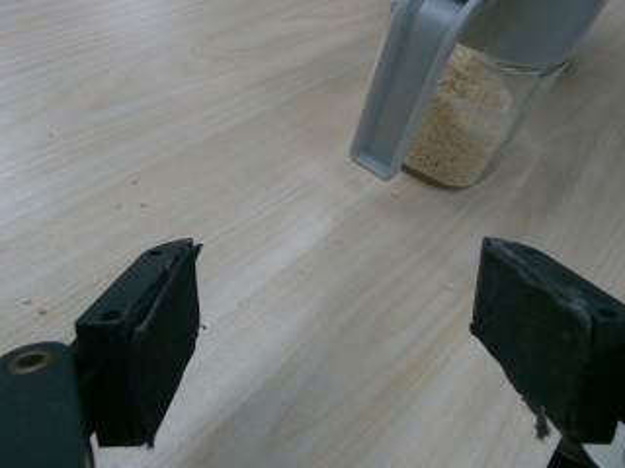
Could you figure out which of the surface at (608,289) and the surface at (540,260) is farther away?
The surface at (608,289).
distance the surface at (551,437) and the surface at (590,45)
13.2 inches.
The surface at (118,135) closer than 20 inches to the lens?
Yes.
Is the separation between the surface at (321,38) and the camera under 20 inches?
Yes.
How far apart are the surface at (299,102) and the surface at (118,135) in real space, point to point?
3.8 inches.
